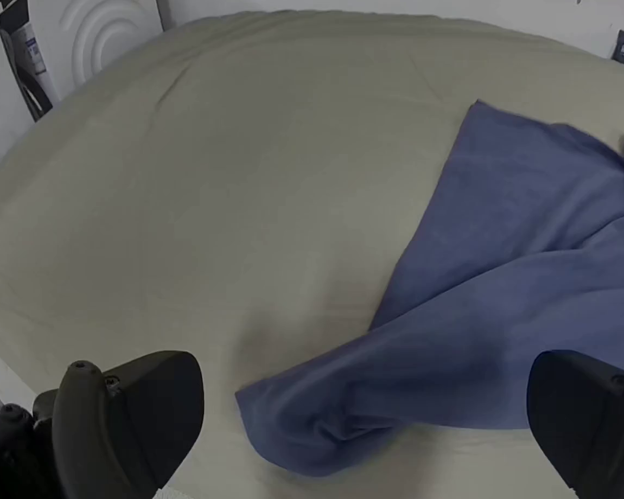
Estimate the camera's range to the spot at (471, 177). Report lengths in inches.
about 10.3 in
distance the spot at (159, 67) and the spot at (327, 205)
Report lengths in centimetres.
about 59.3 cm
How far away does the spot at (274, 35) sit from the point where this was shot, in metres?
about 0.607 m
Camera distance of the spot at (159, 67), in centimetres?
about 56.7 cm
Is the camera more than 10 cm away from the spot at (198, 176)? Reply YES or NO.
YES
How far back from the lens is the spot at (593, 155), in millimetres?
about 251 mm
